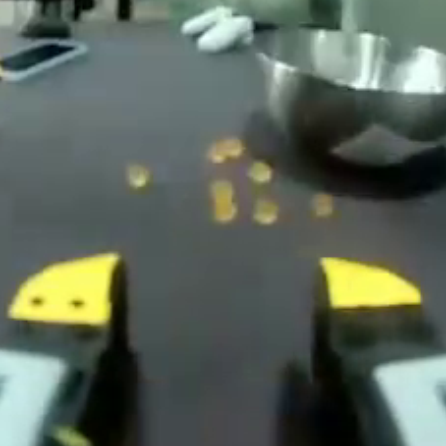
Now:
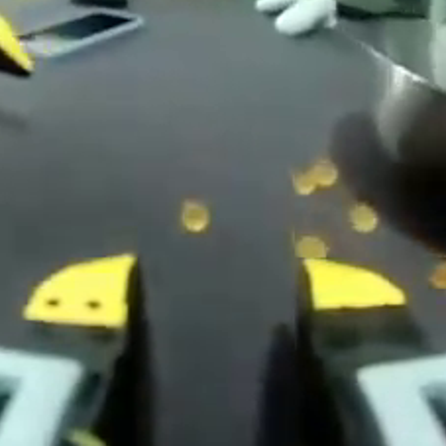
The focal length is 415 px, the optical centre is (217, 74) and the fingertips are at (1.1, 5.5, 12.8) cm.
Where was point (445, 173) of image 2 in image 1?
[318, 135]
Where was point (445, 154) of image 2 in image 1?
[314, 120]
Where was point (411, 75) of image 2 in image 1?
[288, 68]
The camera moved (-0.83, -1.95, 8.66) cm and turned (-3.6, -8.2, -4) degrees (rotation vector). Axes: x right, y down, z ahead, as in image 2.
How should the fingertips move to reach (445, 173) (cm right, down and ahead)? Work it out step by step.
Match in image 1: (318, 135)
Lens distortion: too large to triangulate
Estimated depth ≈ 18.8 cm
Right of the camera ≈ 11.8 cm
Down from the camera ≈ 5.2 cm
Offset = (right, down, depth) − fingertips = (11.8, 5.2, 18.8) − (1.1, 5.5, 12.8) = (10.7, -0.3, 6.0) cm
If I closed now, would that point be between the fingertips? no
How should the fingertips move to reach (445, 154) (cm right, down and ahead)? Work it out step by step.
Match in image 1: (314, 120)
Lens distortion: too large to triangulate
Estimated depth ≈ 18.2 cm
Right of the camera ≈ 11.3 cm
Down from the camera ≈ 4.0 cm
Offset = (right, down, depth) − fingertips = (11.3, 4.0, 18.2) − (1.1, 5.5, 12.8) = (10.2, -1.5, 5.4) cm
If I closed now, would that point be between the fingertips? no
